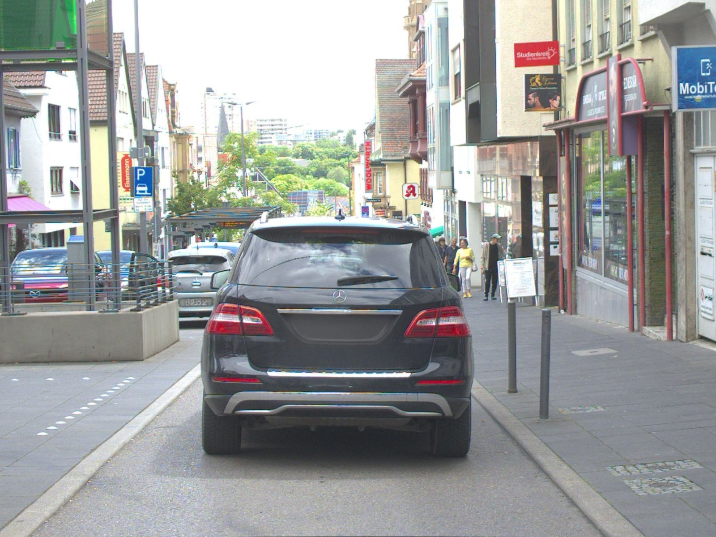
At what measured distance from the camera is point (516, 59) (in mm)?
32664

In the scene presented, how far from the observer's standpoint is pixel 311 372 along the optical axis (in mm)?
10088

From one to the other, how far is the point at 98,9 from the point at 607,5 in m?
9.18

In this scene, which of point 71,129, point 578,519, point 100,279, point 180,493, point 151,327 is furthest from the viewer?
point 71,129

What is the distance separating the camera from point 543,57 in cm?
2886

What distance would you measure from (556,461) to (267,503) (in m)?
2.58

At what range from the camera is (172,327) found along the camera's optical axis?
854 inches

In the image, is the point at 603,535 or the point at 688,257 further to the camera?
the point at 688,257

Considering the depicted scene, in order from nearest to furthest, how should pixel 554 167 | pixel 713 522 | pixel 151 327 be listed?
pixel 713 522, pixel 151 327, pixel 554 167

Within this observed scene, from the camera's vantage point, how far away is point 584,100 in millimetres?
28368

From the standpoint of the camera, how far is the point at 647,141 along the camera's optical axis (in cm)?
2187

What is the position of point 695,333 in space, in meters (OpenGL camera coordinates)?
(4.37, -0.83, -19.86)

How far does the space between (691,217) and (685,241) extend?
1.86m

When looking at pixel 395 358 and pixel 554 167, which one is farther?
pixel 554 167

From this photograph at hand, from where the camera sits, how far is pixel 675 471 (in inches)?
397

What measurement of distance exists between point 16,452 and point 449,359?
335cm

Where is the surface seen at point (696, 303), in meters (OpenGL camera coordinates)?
(4.36, -0.44, -19.76)

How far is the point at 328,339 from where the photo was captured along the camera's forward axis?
33.2 ft

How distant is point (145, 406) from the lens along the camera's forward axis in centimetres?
1435

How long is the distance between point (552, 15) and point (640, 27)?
9441mm

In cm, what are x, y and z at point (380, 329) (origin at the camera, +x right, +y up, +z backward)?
(15, -40, -1015)

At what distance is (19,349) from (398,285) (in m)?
10.8

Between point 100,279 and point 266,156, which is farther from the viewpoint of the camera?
point 266,156
